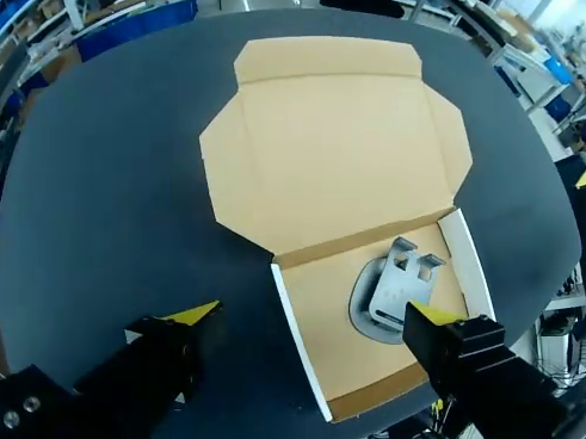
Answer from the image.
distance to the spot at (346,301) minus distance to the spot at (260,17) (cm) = -15
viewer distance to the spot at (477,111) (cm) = 35
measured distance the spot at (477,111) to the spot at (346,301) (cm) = 43
